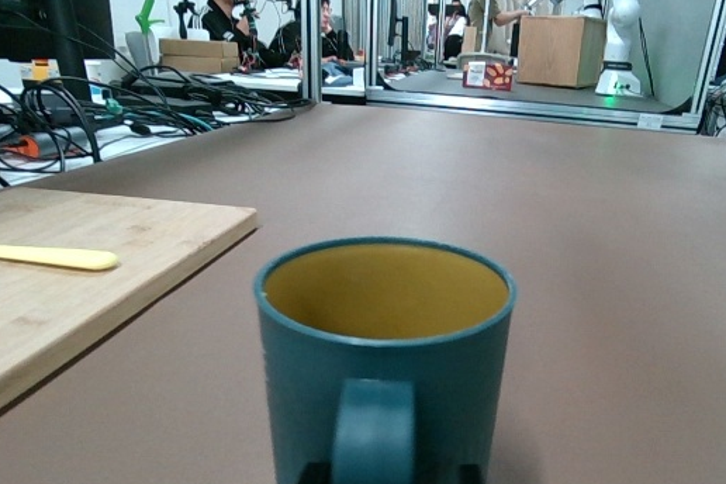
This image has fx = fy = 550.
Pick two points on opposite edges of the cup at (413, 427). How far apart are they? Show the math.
Real span ≈ 6.3 cm
Endpoints: (272, 427), (493, 427)
Apparent span = 493 - 272 = 221 px
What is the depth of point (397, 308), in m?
0.193
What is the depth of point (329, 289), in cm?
18.9
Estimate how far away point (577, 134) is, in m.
1.227
